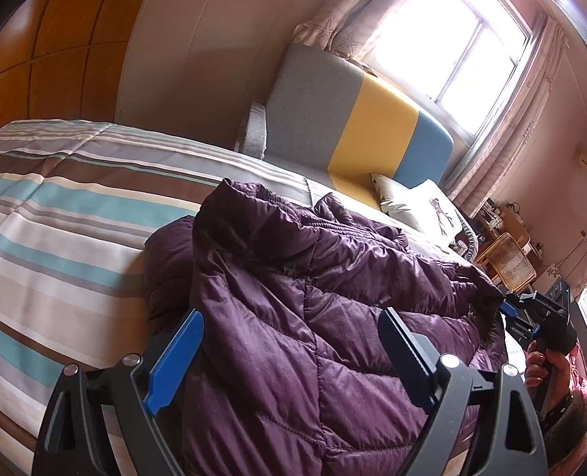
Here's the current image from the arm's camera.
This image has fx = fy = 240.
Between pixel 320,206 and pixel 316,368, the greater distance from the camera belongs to pixel 320,206.
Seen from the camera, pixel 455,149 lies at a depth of 138 cm.
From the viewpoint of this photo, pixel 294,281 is 17 cm away.
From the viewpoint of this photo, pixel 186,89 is 104 cm away.
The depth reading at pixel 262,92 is 111 cm.
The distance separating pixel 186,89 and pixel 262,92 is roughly 42 cm.
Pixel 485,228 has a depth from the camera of 146 cm.
